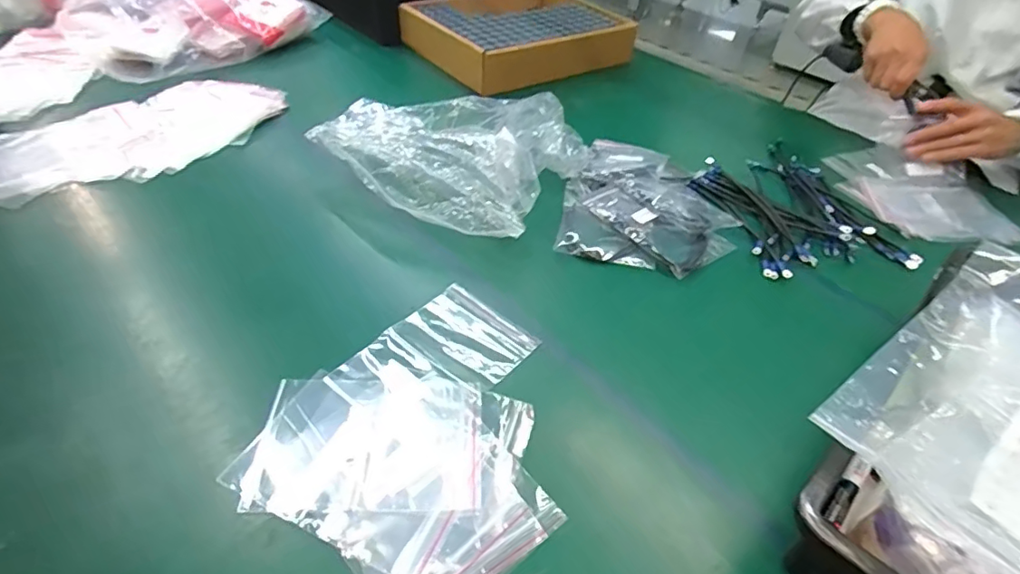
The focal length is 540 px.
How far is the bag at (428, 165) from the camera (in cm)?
77.1
